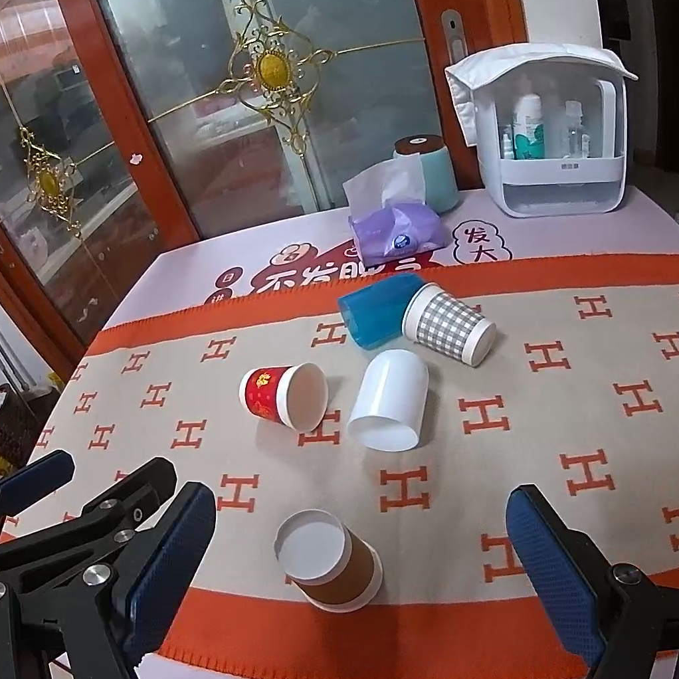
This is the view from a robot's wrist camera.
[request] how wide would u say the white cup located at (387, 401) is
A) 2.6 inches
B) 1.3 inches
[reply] A)
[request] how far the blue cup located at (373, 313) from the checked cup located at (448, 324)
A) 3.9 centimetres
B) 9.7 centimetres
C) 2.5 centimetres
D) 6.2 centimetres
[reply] B)
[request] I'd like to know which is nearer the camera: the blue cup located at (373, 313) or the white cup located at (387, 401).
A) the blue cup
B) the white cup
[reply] B)
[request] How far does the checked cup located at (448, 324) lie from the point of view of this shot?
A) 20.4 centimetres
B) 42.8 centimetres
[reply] B)
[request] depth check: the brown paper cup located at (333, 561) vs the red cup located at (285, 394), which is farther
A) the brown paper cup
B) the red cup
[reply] B)
